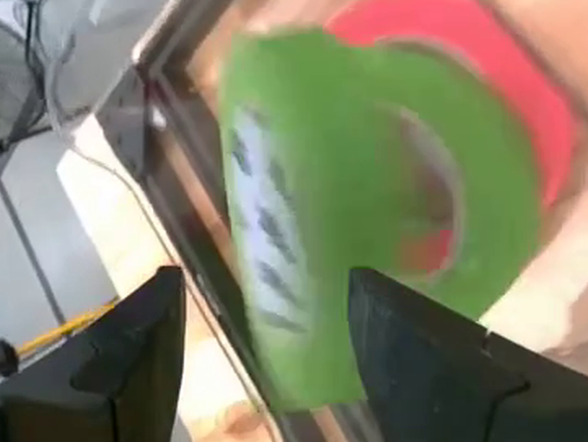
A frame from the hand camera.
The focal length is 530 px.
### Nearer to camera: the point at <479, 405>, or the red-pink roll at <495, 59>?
the point at <479, 405>

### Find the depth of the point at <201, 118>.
31.8 cm

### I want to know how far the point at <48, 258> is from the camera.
219.5 cm

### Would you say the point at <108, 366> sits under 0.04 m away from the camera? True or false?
false

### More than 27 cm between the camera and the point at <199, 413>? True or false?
true

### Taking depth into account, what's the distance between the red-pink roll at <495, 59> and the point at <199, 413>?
31.1 cm

